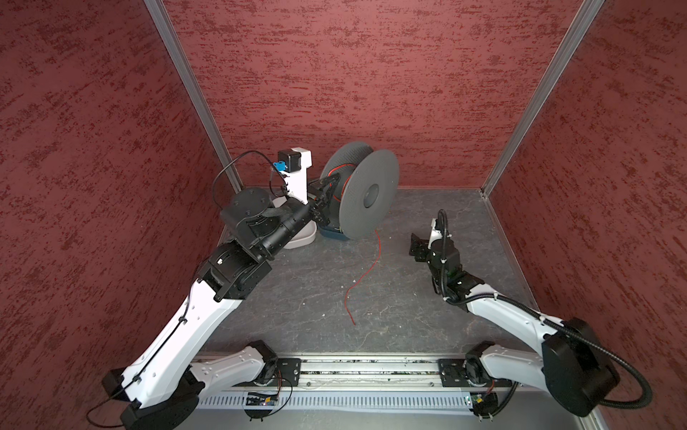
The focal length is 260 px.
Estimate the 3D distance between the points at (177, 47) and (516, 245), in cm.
139.0
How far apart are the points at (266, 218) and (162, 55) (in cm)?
76.8
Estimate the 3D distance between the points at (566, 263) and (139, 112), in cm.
131.0
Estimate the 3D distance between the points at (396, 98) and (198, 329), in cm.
87.4
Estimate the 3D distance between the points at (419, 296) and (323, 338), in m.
0.355
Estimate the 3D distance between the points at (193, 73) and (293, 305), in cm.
85.1
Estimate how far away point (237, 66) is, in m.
0.847
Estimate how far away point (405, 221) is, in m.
1.126
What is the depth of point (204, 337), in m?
0.402
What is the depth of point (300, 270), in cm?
97.6
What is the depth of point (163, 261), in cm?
78.1
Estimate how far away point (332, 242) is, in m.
1.047
